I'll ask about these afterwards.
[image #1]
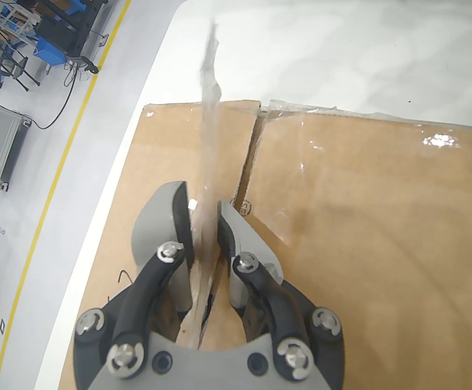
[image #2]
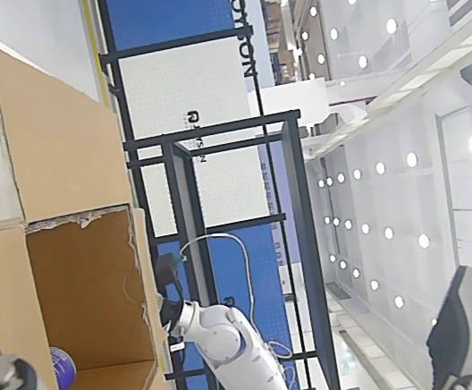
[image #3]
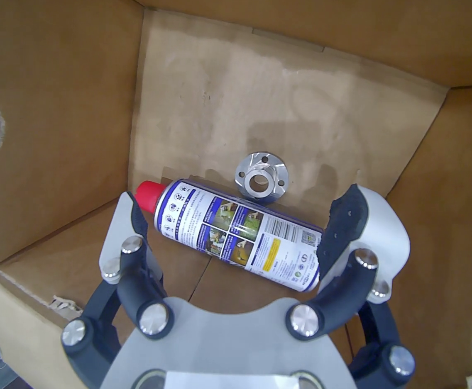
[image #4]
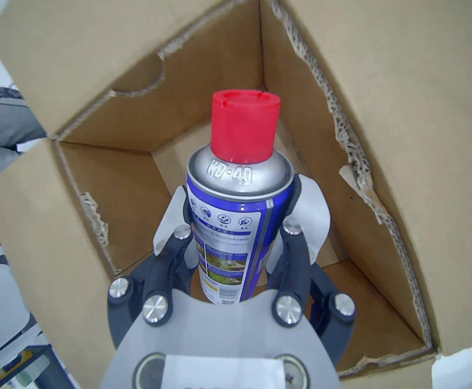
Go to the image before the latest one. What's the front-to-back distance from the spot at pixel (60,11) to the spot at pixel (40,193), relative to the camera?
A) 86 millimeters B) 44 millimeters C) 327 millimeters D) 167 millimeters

B) 44 millimeters

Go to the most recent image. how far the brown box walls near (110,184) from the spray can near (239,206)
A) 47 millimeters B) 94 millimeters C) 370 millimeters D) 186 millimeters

D) 186 millimeters

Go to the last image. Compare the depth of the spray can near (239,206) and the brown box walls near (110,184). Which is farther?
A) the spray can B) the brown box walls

B) the brown box walls

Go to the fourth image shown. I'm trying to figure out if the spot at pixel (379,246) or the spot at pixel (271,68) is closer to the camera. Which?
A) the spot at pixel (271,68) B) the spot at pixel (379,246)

B) the spot at pixel (379,246)

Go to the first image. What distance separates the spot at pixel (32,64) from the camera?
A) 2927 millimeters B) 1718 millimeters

A) 2927 millimeters

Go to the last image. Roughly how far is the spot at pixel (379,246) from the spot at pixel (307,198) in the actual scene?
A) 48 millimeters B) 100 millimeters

B) 100 millimeters

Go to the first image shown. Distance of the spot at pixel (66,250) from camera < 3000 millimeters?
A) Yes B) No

A) Yes

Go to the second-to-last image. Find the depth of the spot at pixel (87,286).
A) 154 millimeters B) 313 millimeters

A) 154 millimeters

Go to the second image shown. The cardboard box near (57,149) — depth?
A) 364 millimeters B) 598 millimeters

A) 364 millimeters

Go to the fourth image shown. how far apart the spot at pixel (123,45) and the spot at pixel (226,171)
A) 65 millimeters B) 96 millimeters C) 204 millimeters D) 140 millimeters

D) 140 millimeters

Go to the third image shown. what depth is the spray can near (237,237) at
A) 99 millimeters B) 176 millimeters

B) 176 millimeters

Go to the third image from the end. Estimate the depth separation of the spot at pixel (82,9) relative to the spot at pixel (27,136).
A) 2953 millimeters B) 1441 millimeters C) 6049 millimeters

A) 2953 millimeters

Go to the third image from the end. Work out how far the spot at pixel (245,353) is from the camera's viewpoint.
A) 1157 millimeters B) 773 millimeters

B) 773 millimeters

